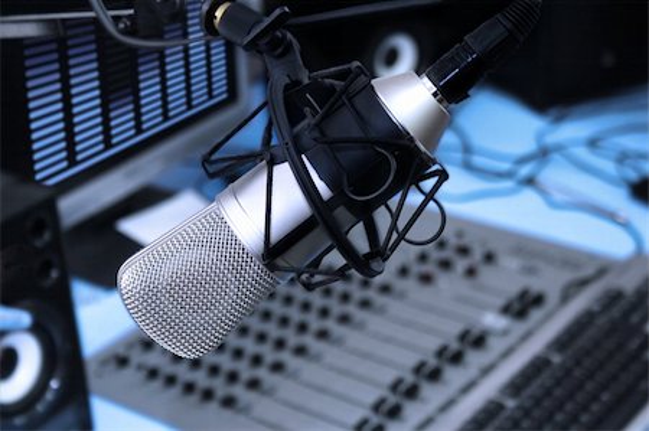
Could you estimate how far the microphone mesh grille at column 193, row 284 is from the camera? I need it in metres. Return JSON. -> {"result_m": 0.598}
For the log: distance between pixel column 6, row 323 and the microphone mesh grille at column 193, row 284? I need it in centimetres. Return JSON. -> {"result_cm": 30.8}
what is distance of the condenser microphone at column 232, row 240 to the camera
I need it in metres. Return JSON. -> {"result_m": 0.593}
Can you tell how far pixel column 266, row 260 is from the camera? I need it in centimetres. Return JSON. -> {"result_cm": 59.1}
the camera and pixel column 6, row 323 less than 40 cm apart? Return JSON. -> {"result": false}
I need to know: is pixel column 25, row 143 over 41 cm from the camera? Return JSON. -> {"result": true}
